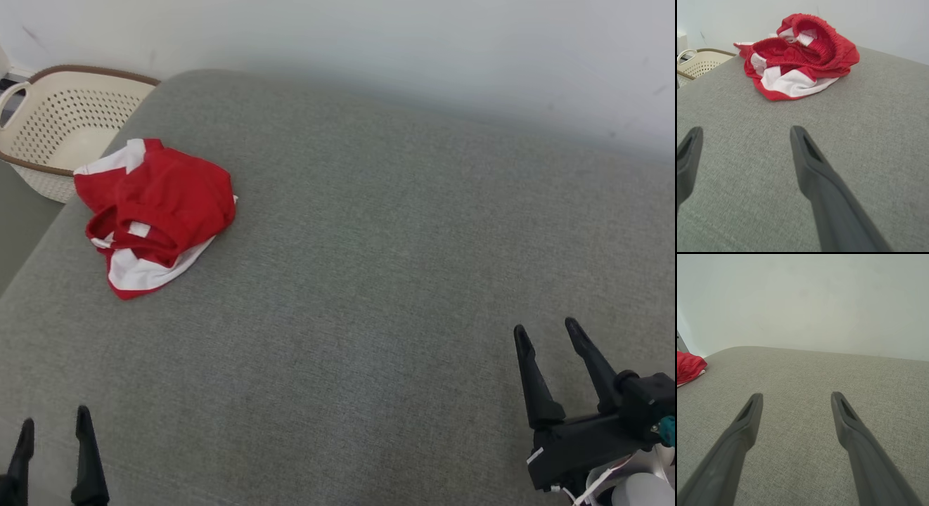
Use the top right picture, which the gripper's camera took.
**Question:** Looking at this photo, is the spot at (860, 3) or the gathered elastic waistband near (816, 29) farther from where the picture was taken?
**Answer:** spot at (860, 3)

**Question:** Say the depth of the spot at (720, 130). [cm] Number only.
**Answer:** 22.2

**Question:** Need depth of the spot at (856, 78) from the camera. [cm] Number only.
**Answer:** 33.1

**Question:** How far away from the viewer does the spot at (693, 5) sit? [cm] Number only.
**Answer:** 72.4

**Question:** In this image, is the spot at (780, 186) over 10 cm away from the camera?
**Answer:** Yes

